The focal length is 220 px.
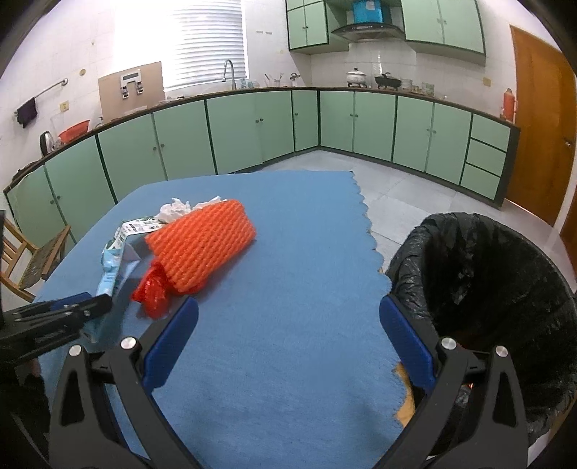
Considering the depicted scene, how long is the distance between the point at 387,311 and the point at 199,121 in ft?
5.670

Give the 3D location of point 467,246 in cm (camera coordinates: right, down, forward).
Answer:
(26.7, 1.6, 25.7)

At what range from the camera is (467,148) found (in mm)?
1256

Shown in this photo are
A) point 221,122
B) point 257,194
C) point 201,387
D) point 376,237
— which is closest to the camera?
point 201,387

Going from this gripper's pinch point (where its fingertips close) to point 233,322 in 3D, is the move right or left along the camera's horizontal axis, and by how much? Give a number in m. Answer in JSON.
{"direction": "left", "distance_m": 0.052}

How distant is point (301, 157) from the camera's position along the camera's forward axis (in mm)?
2205

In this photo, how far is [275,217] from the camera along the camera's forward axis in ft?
1.051

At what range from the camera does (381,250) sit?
99.4 centimetres

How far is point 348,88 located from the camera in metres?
1.805

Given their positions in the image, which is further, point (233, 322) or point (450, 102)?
point (450, 102)

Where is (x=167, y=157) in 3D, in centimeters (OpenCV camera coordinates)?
(-88.7, -56.5, 134.5)

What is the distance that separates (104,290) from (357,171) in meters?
1.947

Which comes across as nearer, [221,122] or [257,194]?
[257,194]

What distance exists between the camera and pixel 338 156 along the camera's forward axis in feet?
7.250

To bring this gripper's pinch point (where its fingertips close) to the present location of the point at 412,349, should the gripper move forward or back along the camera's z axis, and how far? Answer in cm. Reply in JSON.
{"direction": "back", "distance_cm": 5.8}

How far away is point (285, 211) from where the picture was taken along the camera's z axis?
331 millimetres

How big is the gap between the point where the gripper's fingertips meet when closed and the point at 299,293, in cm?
7.9

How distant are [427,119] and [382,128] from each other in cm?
46.7

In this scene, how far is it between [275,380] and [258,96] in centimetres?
198.2

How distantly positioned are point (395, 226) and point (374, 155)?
1.159 meters

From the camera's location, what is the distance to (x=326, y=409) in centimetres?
11.7

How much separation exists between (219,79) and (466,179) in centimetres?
246.6

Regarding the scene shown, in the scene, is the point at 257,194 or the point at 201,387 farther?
the point at 257,194

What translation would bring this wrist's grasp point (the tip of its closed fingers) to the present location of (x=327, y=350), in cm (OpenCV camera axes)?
(2.8, 5.3, 2.7)

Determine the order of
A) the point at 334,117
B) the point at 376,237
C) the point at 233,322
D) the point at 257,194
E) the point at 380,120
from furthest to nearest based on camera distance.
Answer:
the point at 334,117 → the point at 380,120 → the point at 376,237 → the point at 257,194 → the point at 233,322

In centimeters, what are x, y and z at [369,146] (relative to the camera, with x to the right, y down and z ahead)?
(78.3, -89.3, 197.1)

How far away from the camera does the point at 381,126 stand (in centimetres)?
177.3
